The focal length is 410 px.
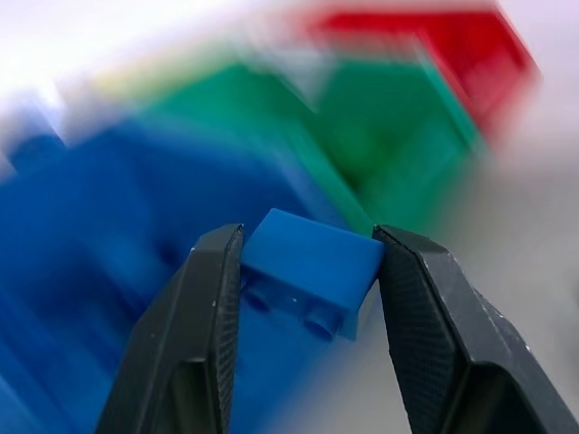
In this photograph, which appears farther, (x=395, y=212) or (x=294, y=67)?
(x=294, y=67)

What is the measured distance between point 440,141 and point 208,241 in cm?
17.7

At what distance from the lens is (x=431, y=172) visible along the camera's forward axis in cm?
20.9

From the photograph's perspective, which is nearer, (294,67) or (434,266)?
(434,266)

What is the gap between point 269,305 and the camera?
0.100 meters

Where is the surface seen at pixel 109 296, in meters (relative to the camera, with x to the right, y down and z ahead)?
(-0.087, 0.038, 0.193)

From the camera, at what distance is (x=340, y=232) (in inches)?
3.87

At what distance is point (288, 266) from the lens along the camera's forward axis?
0.093m

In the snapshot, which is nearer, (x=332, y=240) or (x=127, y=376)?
(x=127, y=376)

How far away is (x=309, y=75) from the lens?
276mm

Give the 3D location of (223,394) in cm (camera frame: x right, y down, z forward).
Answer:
(-1.1, 2.9, 6.6)

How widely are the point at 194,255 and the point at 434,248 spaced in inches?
1.86

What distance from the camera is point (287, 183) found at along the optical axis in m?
0.146

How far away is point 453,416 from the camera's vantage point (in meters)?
0.063

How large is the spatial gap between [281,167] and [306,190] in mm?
12

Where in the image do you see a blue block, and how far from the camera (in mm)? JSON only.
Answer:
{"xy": [313, 275], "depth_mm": 91}

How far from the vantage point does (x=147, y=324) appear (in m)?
0.065

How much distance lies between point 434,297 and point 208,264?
0.040 meters
